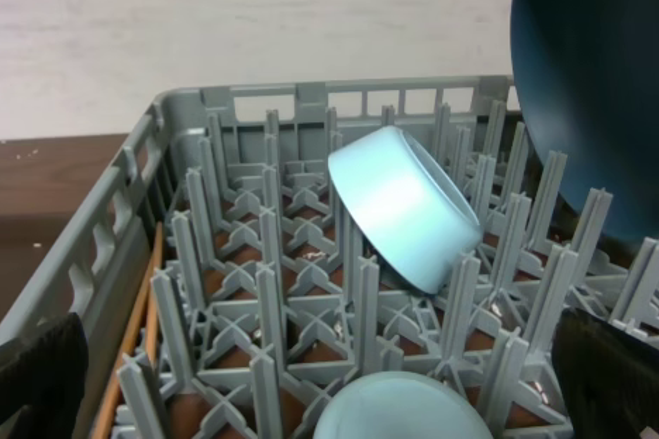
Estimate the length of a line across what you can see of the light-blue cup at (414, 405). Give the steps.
True span: about 4.7 cm
Edges: (327, 405), (469, 405)
Span in the image = 469 - 327 = 142 px
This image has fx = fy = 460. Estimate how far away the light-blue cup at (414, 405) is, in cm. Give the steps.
Distance from the camera = focal length * true span / span in the image = 460 * 4.7 / 142 = 15.2 cm
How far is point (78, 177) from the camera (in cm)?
50.4
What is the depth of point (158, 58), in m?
0.561
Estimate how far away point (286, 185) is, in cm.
46.1
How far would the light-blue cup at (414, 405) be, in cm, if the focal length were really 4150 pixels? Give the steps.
Distance from the camera = focal length * true span / span in the image = 4150 * 4.7 / 142 = 137.4 cm
